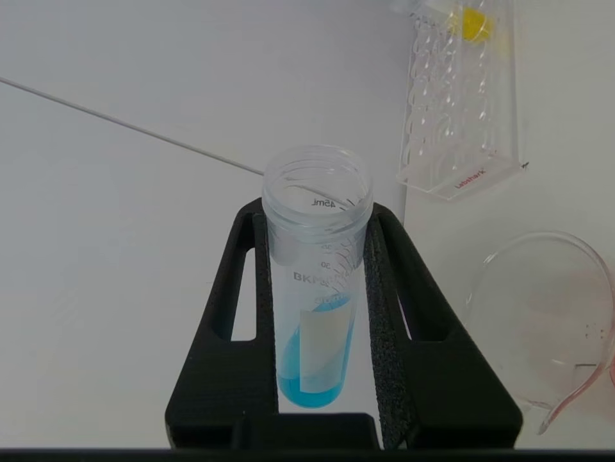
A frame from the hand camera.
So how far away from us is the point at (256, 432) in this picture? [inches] 2.4 inches
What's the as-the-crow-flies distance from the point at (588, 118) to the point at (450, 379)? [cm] 33.0 centimeters
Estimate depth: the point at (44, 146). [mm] 381 millimeters
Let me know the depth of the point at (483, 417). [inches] 2.6 inches
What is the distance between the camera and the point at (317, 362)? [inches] 5.7 inches
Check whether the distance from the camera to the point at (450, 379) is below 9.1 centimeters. yes
